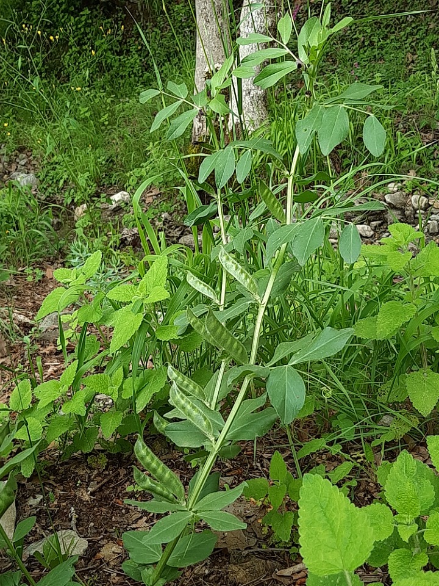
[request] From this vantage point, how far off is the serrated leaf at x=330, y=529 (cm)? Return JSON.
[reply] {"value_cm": 68.1}
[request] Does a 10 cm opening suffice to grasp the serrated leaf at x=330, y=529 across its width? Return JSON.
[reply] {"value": true}
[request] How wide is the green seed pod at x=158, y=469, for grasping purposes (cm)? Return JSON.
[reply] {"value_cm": 1.4}
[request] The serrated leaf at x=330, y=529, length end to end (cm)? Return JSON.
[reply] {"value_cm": 8.0}
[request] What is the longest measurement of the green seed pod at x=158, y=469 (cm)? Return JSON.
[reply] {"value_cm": 6.7}
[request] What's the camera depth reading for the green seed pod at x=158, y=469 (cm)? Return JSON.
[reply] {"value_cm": 78.7}
